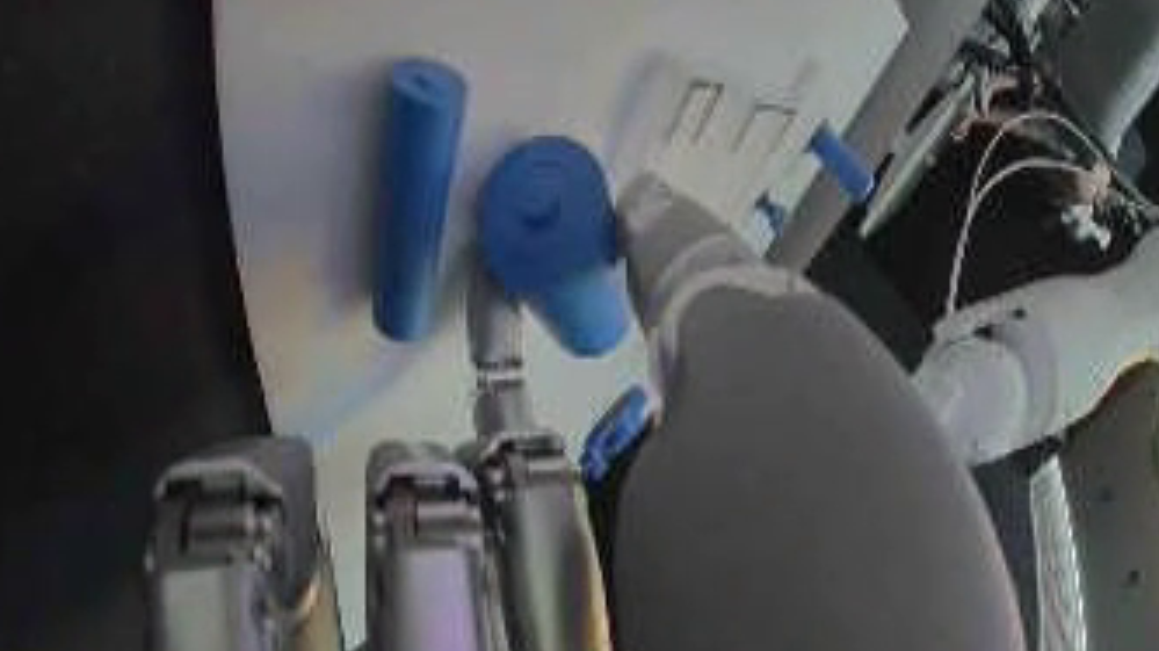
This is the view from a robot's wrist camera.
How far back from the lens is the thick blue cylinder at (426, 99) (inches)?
That's 2.6 inches.

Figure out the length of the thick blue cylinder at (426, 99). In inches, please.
Probably 1.9 inches.

